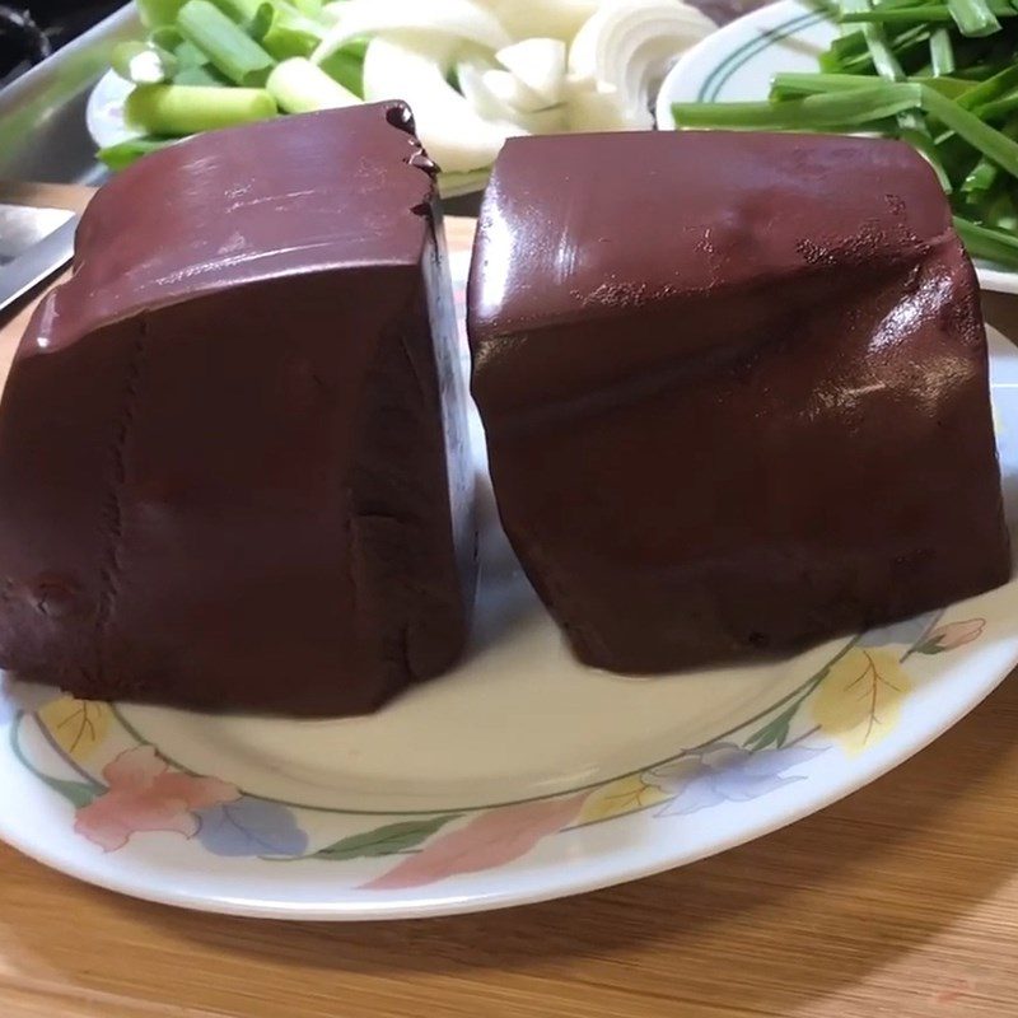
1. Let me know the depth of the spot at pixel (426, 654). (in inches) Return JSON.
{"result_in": 13.6}
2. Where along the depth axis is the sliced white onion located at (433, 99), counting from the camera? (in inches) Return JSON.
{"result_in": 20.1}
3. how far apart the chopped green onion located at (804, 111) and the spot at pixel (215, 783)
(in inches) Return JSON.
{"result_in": 8.6}
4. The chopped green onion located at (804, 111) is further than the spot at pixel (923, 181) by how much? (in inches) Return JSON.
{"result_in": 4.9}
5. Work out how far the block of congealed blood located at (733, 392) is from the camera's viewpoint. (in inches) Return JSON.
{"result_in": 12.8}
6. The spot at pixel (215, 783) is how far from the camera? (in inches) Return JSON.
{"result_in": 13.0}
